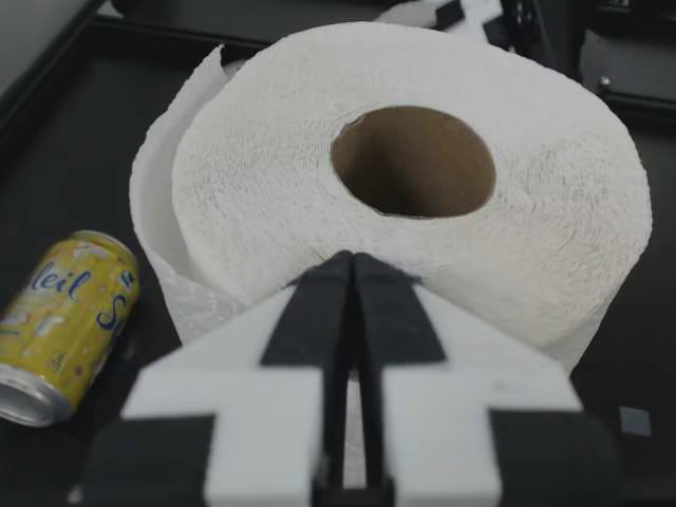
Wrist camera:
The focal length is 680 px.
Find the distance between the cardboard core near (414,161) and the camera. No need to be exact.
Looks like 157 millimeters.
Compute the depth of point (254,71) in camera coordinates. No need to be exact.
152 millimeters from the camera.
Which has the lower depth value, point (502,372) or point (233,232)?
Pretty sure it's point (502,372).
Determine whether point (275,227) is located at a distance greater than 250 millimeters from the camera. Return a boolean.
false
Along the viewing direction, how far away is point (481,247)? No need to be exact.
Point (481,247) sits about 124 millimeters away.
What's the camera's distance to point (575,241)? No need to be exact.
It's about 126 millimeters away.
I'd like to know the distance between the cardboard core near (414,161) and point (233,232). No need to be exact.
Approximately 51 millimeters.
Measure how far point (275,227) and point (502,372) are from each other. No need to be exact.
About 66 millimeters apart.
